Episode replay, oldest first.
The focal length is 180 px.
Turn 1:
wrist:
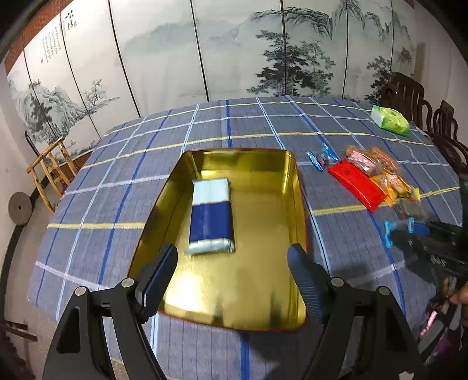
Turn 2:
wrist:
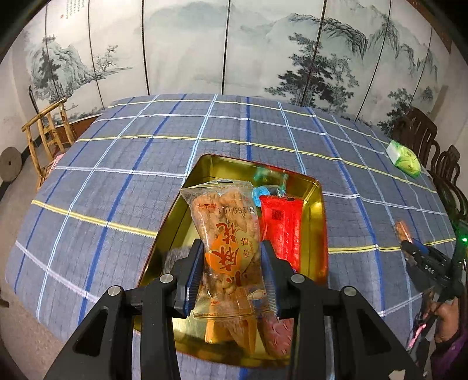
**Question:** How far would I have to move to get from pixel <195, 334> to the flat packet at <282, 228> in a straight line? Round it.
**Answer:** approximately 16 cm

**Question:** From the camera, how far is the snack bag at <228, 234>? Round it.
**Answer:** approximately 11 cm

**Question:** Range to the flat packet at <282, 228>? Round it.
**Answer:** approximately 21 cm

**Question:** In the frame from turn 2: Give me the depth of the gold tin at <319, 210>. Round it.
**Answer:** approximately 22 cm

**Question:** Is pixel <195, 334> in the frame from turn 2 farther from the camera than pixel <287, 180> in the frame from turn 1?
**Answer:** no

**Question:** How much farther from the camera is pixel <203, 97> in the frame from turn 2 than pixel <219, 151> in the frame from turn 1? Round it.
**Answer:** 23 cm

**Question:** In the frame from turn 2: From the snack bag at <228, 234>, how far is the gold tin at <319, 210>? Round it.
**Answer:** approximately 16 cm

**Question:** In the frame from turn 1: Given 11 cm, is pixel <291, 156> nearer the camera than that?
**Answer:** no

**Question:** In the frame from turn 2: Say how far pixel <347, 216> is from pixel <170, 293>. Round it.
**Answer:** approximately 30 cm

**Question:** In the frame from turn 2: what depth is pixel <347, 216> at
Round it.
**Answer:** approximately 27 cm

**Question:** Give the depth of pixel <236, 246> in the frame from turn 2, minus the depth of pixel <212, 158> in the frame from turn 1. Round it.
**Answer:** -19 cm

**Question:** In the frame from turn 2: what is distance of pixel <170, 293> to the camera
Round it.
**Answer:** approximately 7 cm

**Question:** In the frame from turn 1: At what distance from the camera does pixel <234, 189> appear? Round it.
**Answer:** approximately 28 cm

